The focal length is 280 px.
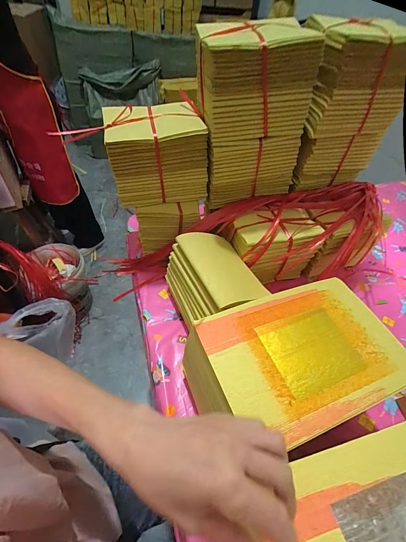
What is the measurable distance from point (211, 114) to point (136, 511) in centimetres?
66.1

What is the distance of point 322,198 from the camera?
0.562 meters

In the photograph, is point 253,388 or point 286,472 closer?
point 286,472

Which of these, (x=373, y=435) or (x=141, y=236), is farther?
(x=141, y=236)

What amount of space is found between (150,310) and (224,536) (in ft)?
1.210

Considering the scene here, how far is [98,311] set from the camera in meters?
1.381

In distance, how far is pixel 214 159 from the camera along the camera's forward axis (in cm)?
48.1

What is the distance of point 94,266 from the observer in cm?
154.1

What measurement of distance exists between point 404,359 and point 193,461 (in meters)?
0.282

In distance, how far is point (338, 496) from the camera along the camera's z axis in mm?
256

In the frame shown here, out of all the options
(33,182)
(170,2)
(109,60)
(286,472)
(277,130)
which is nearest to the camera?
(286,472)

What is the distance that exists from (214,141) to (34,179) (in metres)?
1.144

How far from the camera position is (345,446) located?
0.282m

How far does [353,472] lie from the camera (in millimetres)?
269

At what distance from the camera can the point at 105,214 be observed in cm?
184.4

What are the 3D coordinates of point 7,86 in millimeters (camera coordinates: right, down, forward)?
(-713, -672, 1035)

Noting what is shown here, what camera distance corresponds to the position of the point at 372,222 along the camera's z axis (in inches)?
22.05

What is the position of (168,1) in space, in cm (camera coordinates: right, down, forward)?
(-22.5, -176.9, 186.9)

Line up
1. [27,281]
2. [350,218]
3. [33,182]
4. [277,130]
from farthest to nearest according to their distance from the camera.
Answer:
[33,182], [27,281], [350,218], [277,130]

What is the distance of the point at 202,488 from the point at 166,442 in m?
0.041

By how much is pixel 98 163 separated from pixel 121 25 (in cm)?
104.7

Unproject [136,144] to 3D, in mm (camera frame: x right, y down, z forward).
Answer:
(-104, -197, 441)

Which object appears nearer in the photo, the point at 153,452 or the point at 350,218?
the point at 153,452
